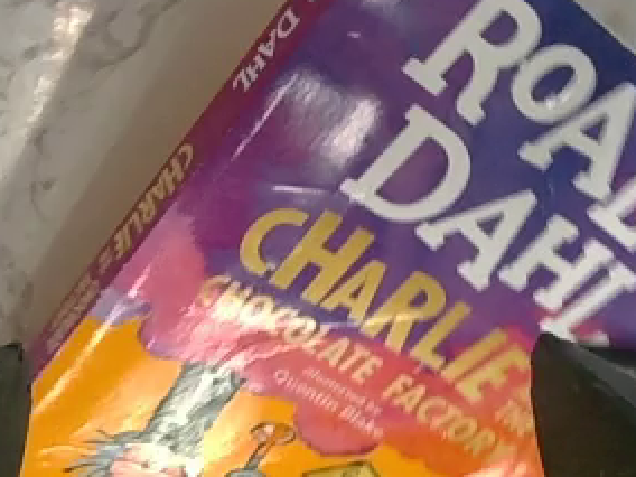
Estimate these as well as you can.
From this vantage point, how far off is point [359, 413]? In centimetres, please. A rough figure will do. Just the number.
22
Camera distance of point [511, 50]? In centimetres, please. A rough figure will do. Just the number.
17
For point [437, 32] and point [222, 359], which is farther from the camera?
point [222, 359]
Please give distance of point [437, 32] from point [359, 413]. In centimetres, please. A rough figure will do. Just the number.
10
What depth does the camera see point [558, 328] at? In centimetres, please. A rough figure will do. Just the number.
20
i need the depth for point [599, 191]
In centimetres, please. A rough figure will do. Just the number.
18
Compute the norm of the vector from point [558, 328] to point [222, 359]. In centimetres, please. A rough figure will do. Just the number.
8
